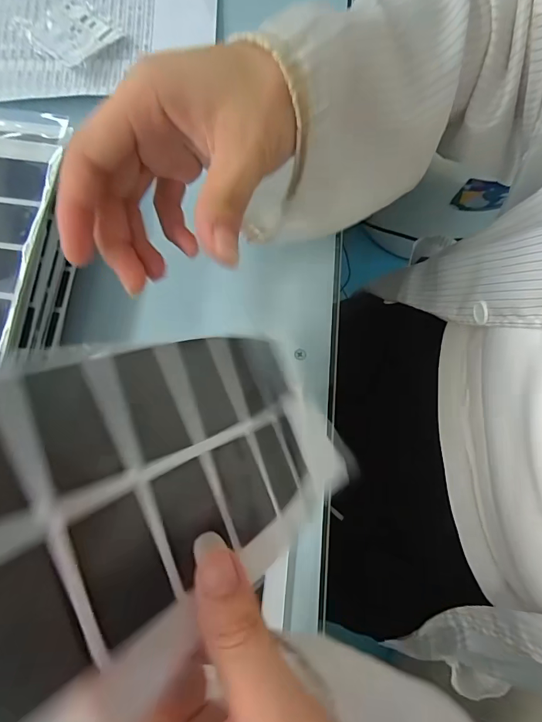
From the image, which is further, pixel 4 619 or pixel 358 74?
pixel 358 74

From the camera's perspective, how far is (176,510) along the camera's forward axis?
14.0 cm

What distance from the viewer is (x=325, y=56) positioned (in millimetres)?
179

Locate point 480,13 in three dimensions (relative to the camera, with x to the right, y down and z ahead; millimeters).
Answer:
(128, -212, 254)

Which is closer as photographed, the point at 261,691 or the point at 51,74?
the point at 261,691

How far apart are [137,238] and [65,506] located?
5.69 inches

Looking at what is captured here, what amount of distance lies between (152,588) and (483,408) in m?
0.272

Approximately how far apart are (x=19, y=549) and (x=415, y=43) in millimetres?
289

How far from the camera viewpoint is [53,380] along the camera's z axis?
0.407 ft

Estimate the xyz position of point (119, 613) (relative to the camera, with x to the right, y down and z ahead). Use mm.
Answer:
(-45, 75, 116)

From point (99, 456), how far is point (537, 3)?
0.332 m

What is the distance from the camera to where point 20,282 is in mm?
230

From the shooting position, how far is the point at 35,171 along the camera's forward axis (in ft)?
0.812

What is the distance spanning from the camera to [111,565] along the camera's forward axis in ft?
0.406

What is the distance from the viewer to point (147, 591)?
0.408 ft

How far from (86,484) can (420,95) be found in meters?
0.258

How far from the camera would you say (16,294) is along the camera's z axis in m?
0.228

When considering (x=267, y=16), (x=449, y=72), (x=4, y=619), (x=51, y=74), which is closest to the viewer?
(x=4, y=619)

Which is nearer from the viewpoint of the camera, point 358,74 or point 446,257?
point 358,74

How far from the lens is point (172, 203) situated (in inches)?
9.11

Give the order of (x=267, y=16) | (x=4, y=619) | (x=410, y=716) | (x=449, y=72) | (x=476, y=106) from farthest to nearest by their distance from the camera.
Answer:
(x=267, y=16), (x=476, y=106), (x=449, y=72), (x=410, y=716), (x=4, y=619)

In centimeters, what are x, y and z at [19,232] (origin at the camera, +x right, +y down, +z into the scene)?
(-14.2, -7.1, 23.5)

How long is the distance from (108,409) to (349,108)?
174mm
